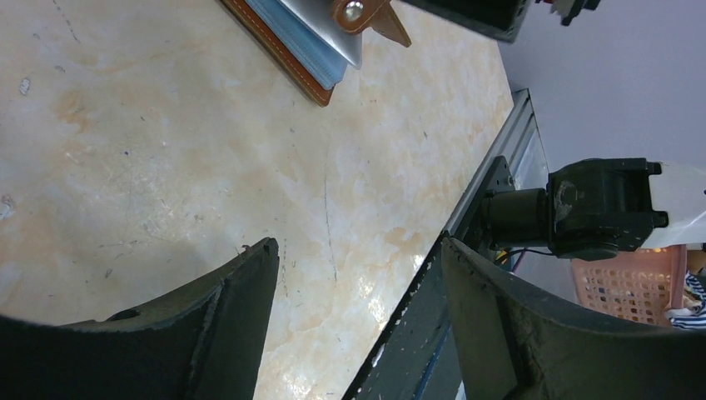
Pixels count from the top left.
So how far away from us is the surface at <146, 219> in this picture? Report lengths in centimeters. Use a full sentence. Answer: From where the picture was taken, the surface at <146, 219> is about 15.0 cm away.
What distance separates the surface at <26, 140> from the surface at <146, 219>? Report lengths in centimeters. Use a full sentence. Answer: The 3D distance between the surface at <26, 140> and the surface at <146, 219> comes to 4.7 cm.
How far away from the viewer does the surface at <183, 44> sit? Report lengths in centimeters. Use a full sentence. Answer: From the lens, the surface at <183, 44> is about 16.8 cm away.
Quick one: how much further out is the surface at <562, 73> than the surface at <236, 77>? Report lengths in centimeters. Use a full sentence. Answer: The depth gap between the surface at <236, 77> and the farther surface at <562, 73> is 38.1 cm.
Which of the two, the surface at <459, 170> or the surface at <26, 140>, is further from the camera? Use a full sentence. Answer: Of the surface at <459, 170> and the surface at <26, 140>, the one sitting further away is the surface at <459, 170>.
